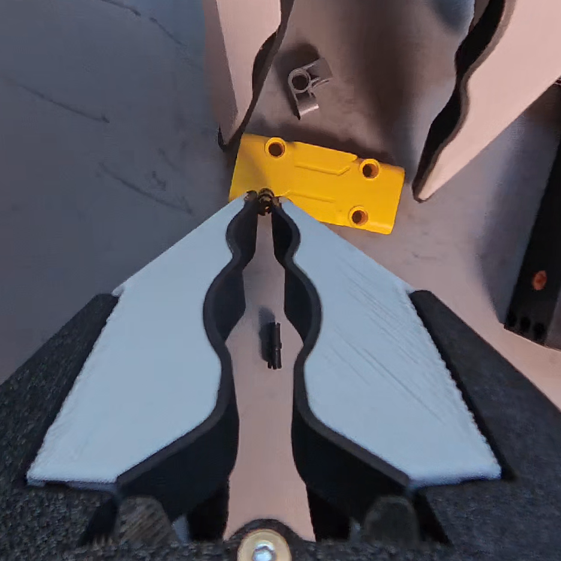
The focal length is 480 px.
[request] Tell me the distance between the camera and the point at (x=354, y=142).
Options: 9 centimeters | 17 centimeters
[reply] 17 centimeters
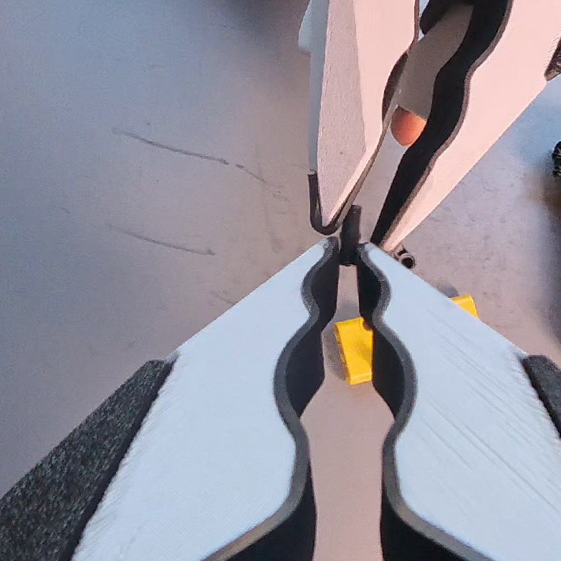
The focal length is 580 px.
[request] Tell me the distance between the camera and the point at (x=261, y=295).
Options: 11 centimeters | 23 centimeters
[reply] 11 centimeters
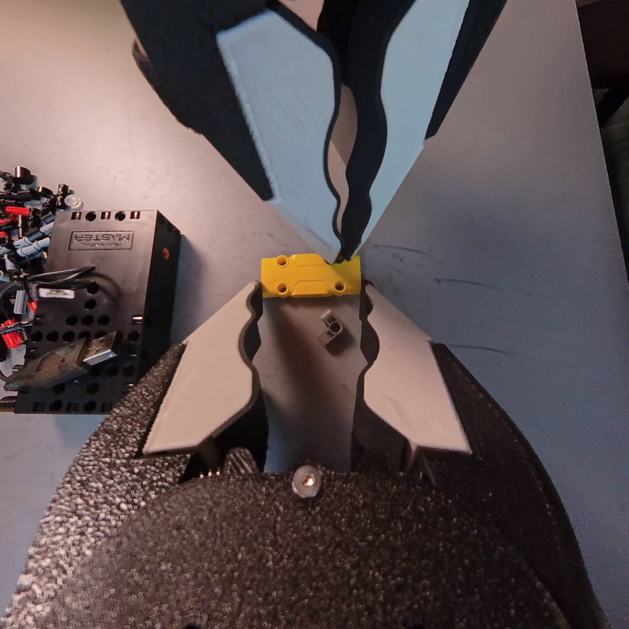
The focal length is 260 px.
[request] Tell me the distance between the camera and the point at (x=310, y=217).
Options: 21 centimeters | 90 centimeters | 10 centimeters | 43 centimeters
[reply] 10 centimeters
